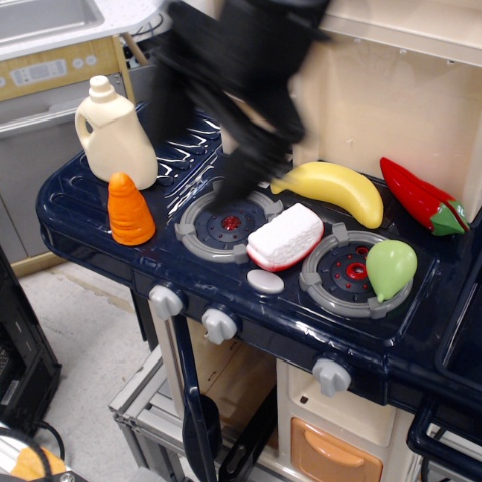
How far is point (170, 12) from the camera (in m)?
0.275
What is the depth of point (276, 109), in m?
0.262
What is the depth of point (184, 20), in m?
0.276
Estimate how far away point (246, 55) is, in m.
0.247
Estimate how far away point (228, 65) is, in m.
0.252
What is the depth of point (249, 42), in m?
0.242
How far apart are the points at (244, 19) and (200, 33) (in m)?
0.031
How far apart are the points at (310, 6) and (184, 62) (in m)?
0.070
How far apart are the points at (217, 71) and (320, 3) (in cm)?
5.2
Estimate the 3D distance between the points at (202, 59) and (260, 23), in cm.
3.8
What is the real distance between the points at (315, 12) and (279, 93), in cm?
3.7
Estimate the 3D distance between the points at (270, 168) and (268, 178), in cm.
0.6
